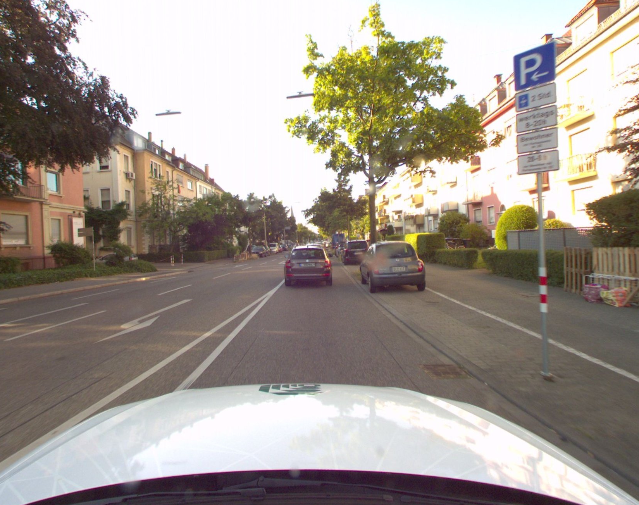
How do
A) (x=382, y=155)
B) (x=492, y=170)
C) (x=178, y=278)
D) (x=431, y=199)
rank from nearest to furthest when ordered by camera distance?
(x=382, y=155)
(x=178, y=278)
(x=492, y=170)
(x=431, y=199)

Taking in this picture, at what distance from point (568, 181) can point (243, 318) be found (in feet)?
71.1

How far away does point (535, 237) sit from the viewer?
14.7 meters

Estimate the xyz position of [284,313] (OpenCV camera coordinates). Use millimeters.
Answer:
(-830, 1331, 8392)

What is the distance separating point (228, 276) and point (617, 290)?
14.9m

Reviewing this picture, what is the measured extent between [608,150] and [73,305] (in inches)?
609

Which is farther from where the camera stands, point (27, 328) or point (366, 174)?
point (366, 174)

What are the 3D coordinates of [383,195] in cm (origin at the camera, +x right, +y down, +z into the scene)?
(1177, -1071, 7289)

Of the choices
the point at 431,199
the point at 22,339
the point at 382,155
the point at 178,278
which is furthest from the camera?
the point at 431,199

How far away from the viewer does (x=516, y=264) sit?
42.8ft

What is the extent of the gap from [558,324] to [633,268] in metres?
3.02

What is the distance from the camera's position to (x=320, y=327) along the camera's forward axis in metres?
7.07

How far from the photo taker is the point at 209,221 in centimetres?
4187

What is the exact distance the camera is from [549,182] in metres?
23.9

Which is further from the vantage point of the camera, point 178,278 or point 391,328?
point 178,278

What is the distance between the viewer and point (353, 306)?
9315 mm

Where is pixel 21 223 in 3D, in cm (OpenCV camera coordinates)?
(-1892, -180, 2199)

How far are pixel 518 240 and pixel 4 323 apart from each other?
53.0 feet

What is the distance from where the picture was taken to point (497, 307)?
8511 millimetres

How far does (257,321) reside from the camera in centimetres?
744

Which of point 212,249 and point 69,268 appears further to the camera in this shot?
point 212,249

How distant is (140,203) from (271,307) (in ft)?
113

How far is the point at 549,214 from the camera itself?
24088 mm
